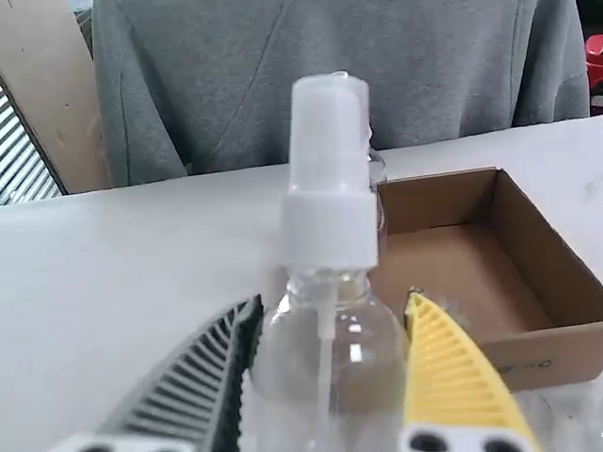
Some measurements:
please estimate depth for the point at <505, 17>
0.444m
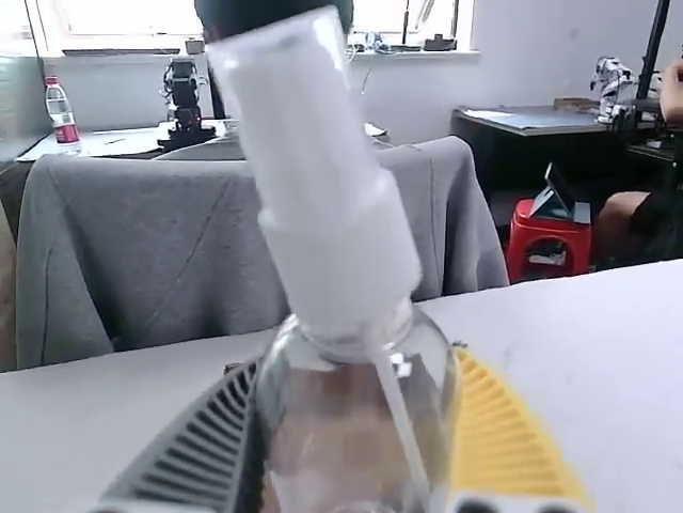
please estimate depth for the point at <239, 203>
0.538m
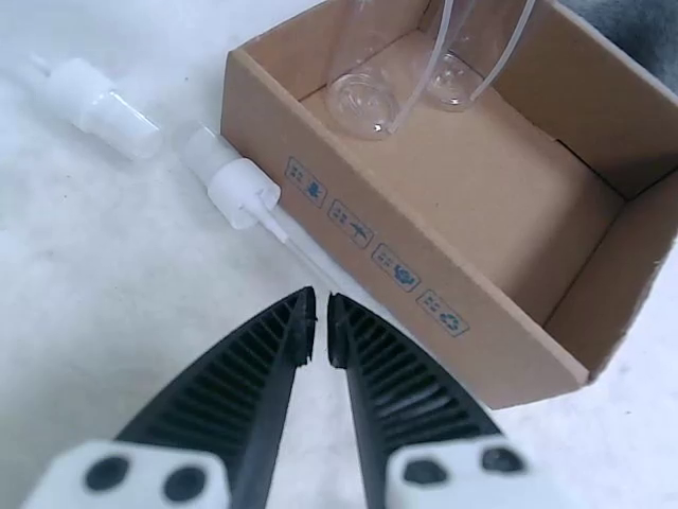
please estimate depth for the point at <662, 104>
0.217m
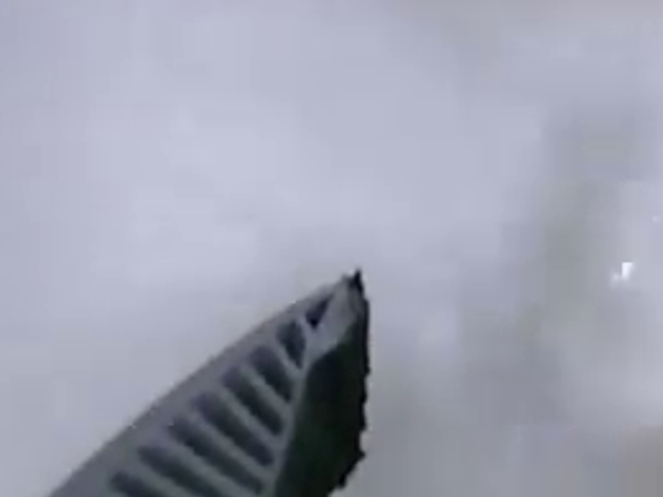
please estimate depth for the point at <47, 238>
0.143m
